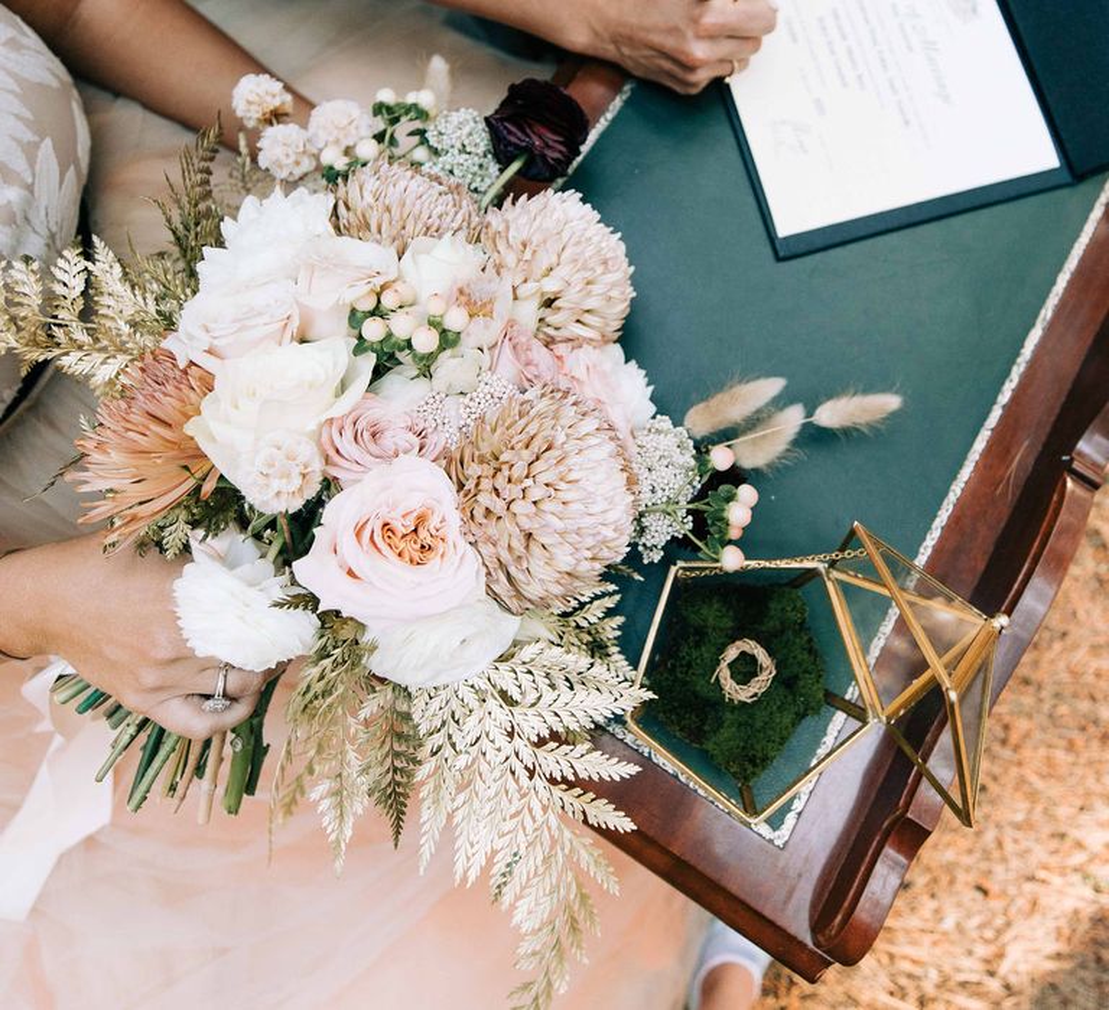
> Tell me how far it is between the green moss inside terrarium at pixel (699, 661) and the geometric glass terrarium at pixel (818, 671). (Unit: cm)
6.7 cm
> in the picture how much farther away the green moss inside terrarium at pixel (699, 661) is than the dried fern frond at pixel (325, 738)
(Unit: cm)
9.2 cm
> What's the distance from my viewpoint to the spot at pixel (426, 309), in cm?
47.2 cm
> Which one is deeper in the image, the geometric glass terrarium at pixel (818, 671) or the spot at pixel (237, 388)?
The geometric glass terrarium at pixel (818, 671)
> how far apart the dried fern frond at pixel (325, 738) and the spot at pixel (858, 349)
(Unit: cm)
37.8 cm
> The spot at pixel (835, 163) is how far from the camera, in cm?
65.8 cm
